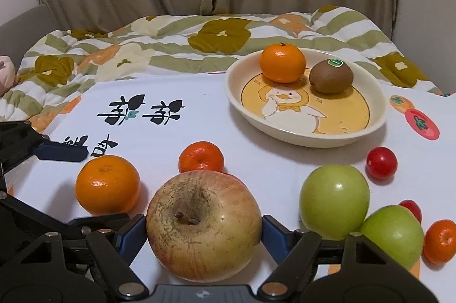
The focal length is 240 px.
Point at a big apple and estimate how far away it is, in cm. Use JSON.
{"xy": [203, 224], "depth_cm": 11.7}
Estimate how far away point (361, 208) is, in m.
0.132
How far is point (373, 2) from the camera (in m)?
0.858
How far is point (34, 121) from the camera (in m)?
0.739
